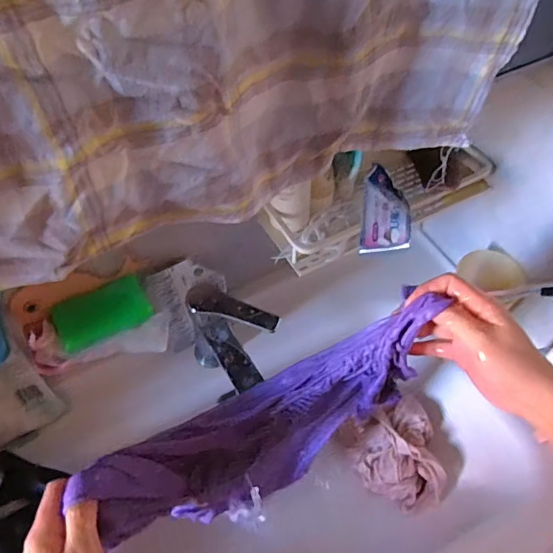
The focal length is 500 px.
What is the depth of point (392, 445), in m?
0.689
